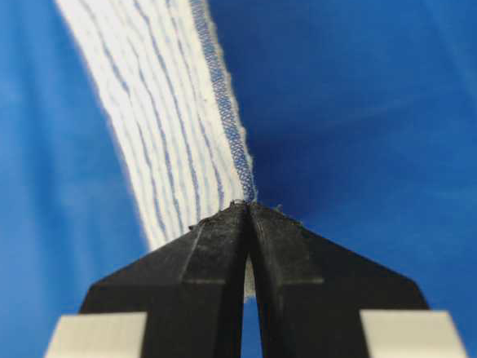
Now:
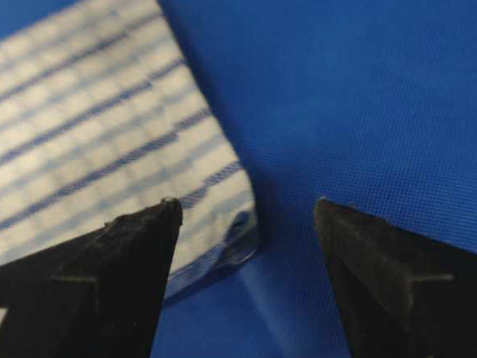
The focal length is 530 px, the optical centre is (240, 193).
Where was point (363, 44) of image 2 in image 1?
out of view
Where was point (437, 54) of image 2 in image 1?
out of view
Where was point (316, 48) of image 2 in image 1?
out of view
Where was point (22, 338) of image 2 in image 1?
on the gripper
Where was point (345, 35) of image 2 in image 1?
out of view
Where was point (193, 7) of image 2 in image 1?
out of view
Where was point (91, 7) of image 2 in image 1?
out of view
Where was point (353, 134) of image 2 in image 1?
out of view
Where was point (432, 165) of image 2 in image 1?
out of view
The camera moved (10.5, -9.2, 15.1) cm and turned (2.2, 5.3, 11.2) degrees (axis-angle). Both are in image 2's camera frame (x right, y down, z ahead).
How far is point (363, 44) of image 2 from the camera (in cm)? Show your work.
Match in image 1: out of view, so can't triangulate
Depth by eye ≈ 23.1 cm
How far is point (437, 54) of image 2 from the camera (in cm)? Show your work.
Match in image 1: out of view, so can't triangulate
Depth by eye ≈ 22.7 cm
